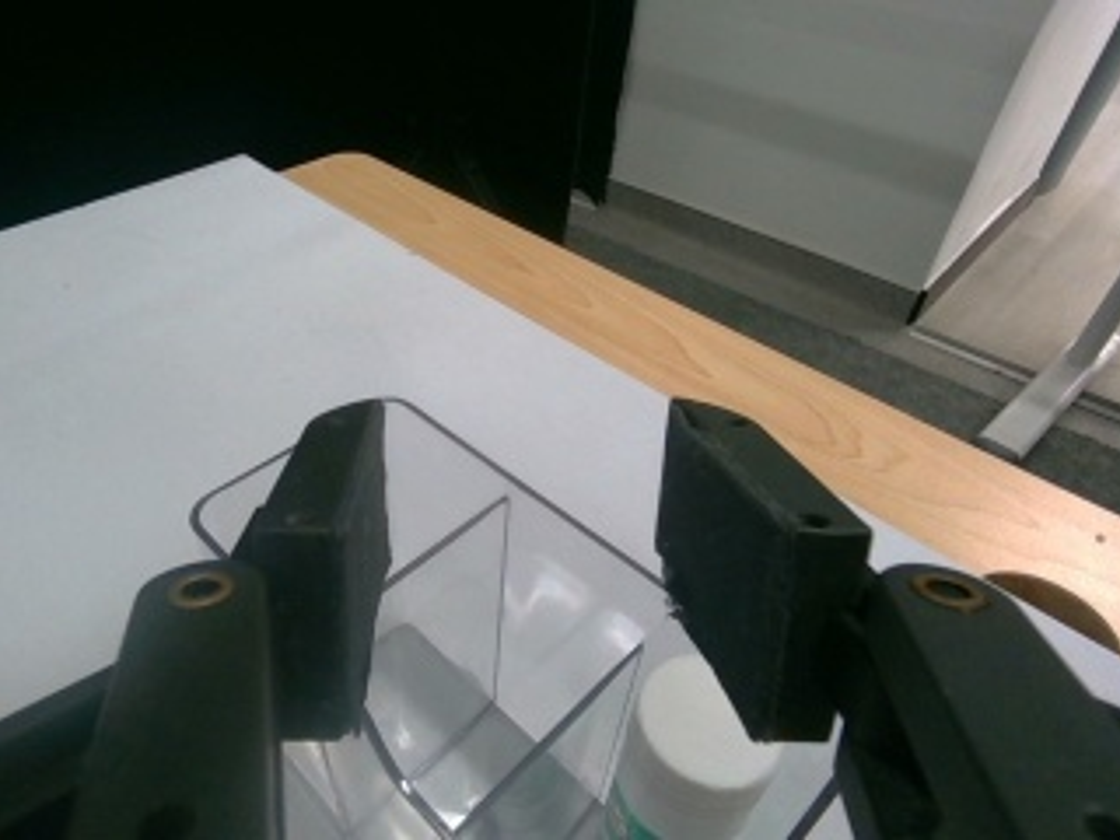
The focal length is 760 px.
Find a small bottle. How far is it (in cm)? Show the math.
Pixel: (691, 778)
Endpoints: (628, 740), (770, 777)
Size in pixels = √((770 - 628)² + (777 - 740)²) = 147 px
Real size ≈ 2.3 cm
Depth = focal length × real size / size in pixels = 760 × 2.3 / 147 = 11.9 cm
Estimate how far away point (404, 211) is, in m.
0.528
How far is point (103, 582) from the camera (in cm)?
27.7
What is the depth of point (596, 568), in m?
0.162
